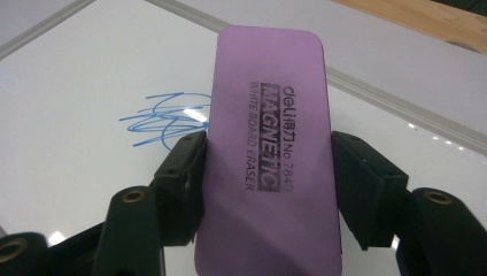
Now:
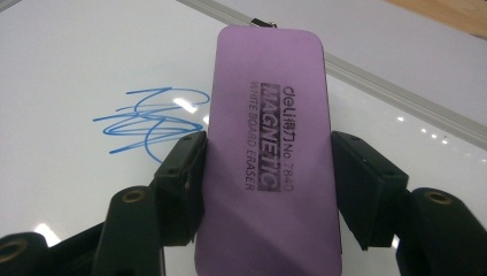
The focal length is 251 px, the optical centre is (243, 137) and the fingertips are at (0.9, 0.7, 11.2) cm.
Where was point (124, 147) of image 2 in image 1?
[145, 141]
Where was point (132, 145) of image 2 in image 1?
[152, 139]
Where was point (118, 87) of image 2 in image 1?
[138, 93]
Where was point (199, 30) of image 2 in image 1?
[205, 43]
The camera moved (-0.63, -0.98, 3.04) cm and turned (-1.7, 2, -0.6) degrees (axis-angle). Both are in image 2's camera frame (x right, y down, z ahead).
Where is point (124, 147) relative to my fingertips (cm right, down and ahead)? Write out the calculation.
Same point in image 1: (145, 141)
Lens distortion: small
Without the rotation = (145, 141) rotated by (1.7, -2, 0.6) degrees = (135, 132)
Disparity in y = 132 - 147 = -15 px
Pixels from centre = 132 - 137 = -5 px
Depth = (focal length × move down - pixels from centre × move ahead) / disparity = (251 × (-0.98) - (-5) × 3.04) / (-15) = (-245.98 - (-15.2)) / (-15) = -230.78 / (-15) = 15.4 cm
Right of the camera = (x - centre x) × depth / focal length = (124 - 243) × 15.4 / 251 = -7.3 cm
Down from the camera = (y - centre y) × depth / focal length = (147 - 137) × 15.4 / 251 = 0.6 cm
Offset = (right, down, depth) - fingertips = (-7.3, 0.6, 15.4) - (0.9, 0.7, 11.2) = (-8.2, -0.1, 4.2) cm
Between the fingers? no
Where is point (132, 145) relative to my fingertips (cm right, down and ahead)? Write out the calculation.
Same point in image 1: (152, 139)
Lens distortion: small, but there's too little parallax to triangulate reliably
Depth by eye ≈ 16.2 cm
Right of the camera = (x - centre x) × depth / focal length = (132 - 243) × 16.2 / 251 = -7.2 cm
Down from the camera = (y - centre y) × depth / focal length = (145 - 137) × 16.2 / 251 = 0.5 cm
Offset = (right, down, depth) - fingertips = (-7.2, 0.5, 16.2) - (0.9, 0.7, 11.2) = (-8.1, -0.2, 5.0) cm
Between the fingers? no
